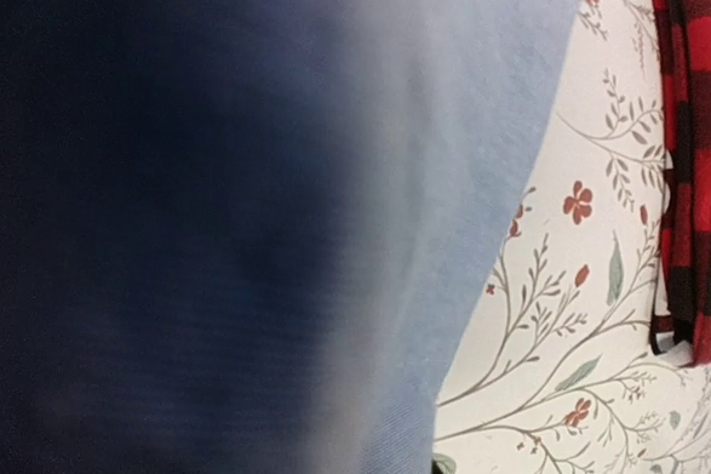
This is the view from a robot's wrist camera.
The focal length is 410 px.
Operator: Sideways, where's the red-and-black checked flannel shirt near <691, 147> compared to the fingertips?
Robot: Best guess: 6.3 in to the right.
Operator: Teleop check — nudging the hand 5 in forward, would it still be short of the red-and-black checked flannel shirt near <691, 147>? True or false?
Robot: False
